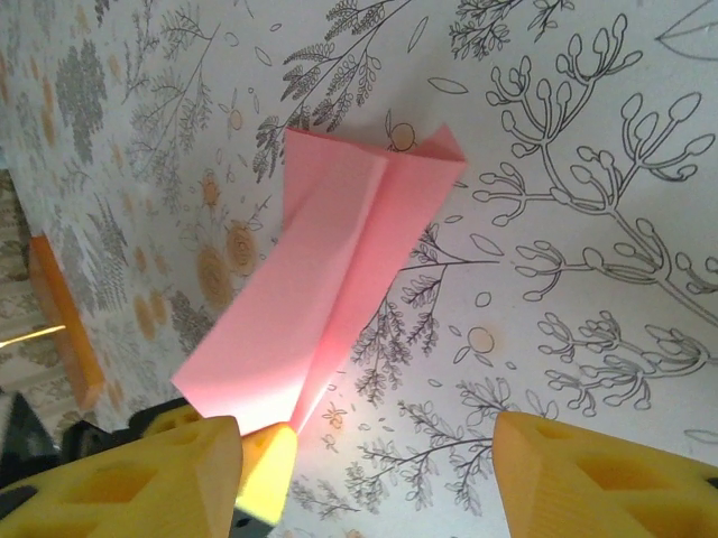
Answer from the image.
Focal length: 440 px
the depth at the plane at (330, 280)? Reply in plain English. As far as I can tell, the plane at (330, 280) is 0.158m from the camera.
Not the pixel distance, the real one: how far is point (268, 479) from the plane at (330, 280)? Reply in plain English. Taking depth into account, point (268, 479) and the plane at (330, 280) are 0.092m apart.
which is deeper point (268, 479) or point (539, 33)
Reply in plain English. Comparing point (268, 479) with point (539, 33), the object at greater depth is point (268, 479).
